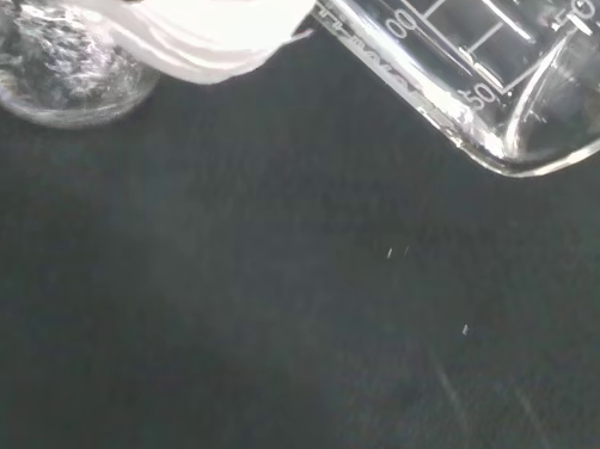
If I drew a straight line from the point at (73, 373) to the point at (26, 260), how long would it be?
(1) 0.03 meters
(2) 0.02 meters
1
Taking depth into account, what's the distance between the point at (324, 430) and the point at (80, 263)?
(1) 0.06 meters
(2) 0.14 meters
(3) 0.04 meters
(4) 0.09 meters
4
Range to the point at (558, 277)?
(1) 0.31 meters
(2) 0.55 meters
1
